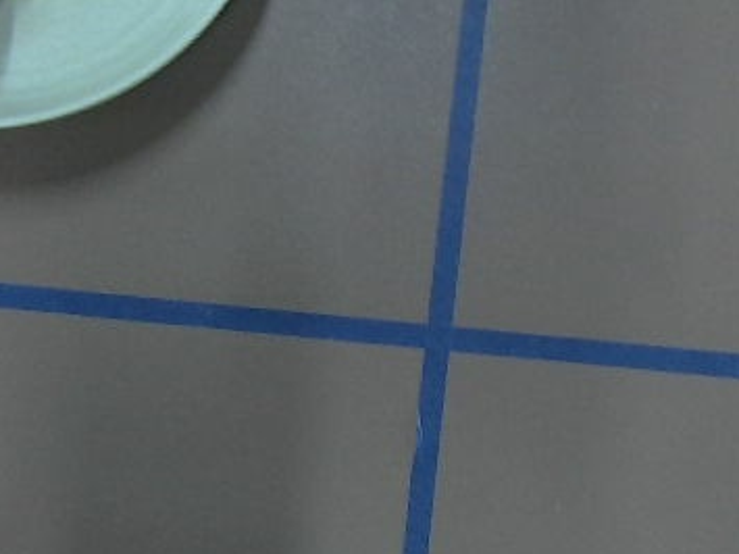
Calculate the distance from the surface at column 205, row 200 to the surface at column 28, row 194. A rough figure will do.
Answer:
~0.07 meters
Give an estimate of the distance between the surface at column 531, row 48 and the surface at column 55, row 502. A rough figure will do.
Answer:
~0.27 meters
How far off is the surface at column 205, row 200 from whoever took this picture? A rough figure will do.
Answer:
~0.40 meters
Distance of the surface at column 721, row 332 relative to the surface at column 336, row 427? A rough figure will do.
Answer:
~0.16 meters
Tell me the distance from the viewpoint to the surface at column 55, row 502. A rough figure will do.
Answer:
~0.38 meters
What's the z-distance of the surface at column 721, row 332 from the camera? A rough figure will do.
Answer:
~0.39 meters
